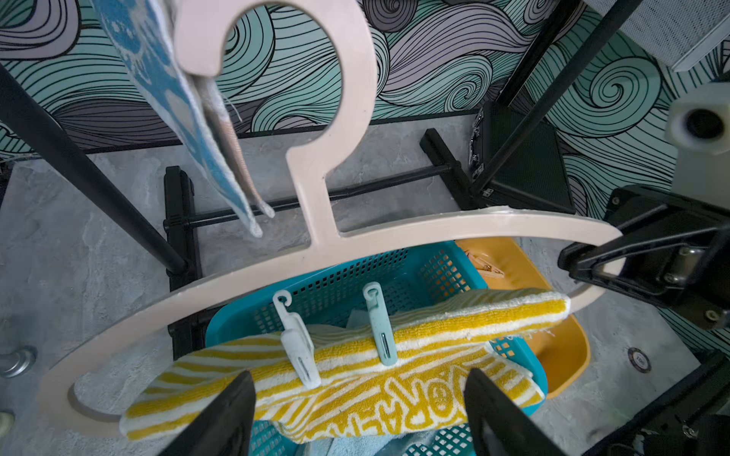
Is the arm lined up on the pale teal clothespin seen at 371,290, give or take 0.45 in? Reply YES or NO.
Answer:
NO
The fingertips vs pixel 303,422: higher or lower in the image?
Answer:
higher
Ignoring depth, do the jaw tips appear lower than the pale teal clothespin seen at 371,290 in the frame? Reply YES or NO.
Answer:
YES
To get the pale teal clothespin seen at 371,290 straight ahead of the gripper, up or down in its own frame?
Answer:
down
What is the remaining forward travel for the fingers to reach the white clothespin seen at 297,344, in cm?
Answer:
6.8
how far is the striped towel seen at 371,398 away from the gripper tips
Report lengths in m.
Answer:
0.179
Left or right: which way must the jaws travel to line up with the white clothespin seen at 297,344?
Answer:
left
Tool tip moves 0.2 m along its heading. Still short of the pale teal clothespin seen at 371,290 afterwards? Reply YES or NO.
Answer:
NO
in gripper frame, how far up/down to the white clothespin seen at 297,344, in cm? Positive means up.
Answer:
-6.1
